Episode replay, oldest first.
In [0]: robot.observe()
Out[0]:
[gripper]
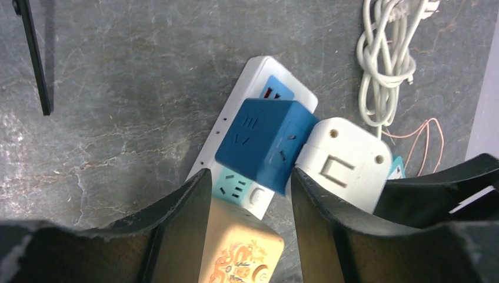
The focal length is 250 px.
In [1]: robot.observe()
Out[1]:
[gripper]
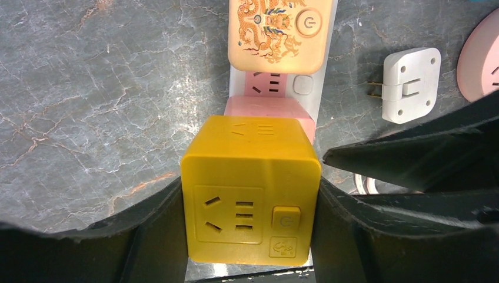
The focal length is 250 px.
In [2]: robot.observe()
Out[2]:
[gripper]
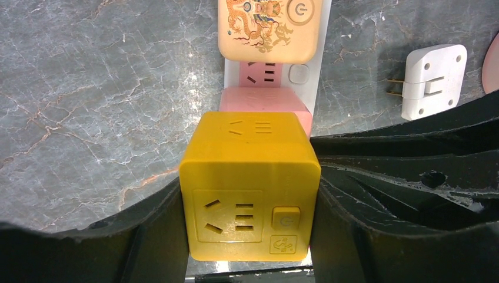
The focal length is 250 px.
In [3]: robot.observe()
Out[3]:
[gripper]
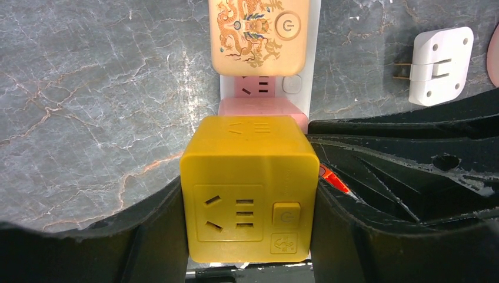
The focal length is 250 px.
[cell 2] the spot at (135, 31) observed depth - 21 cm
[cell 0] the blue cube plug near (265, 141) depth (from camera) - 17 cm
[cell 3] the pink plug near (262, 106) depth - 19 cm
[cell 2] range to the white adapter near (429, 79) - 22 cm
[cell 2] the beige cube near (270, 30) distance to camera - 14 cm
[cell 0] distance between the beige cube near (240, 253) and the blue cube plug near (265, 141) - 7 cm
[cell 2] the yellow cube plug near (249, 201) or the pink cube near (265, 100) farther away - the pink cube
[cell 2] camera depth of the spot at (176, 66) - 23 cm
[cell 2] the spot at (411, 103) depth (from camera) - 23 cm
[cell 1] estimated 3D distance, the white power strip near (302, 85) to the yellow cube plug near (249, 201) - 13 cm
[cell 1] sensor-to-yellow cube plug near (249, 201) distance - 11 cm
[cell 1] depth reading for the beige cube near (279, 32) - 14 cm
